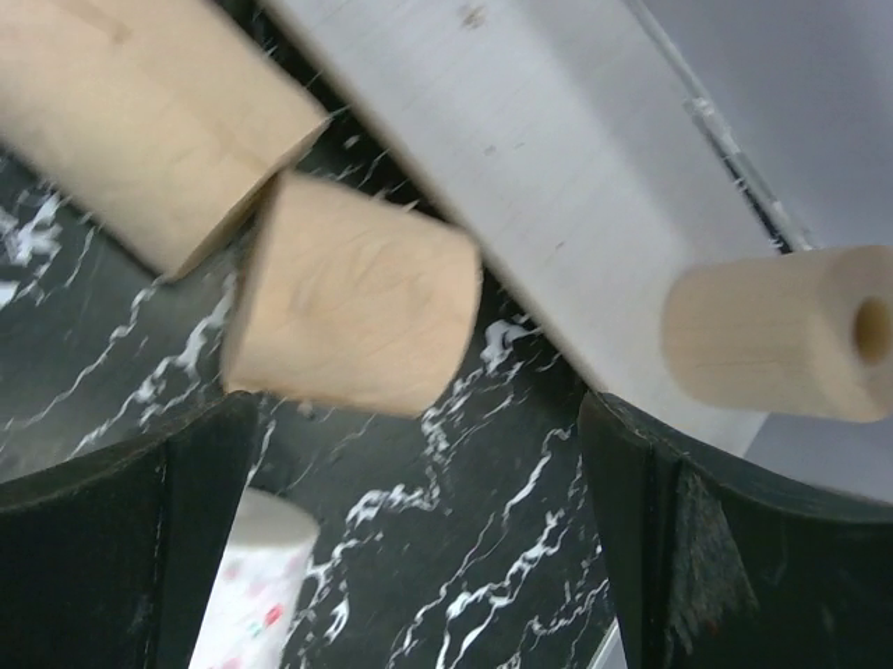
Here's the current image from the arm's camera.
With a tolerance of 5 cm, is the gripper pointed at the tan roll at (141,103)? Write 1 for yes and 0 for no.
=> 0
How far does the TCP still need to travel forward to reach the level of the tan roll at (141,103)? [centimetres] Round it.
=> 13 cm.
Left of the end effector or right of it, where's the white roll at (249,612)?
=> Left.
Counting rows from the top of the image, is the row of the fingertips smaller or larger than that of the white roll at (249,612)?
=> Smaller.
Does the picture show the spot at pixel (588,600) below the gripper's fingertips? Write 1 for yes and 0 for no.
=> 1.
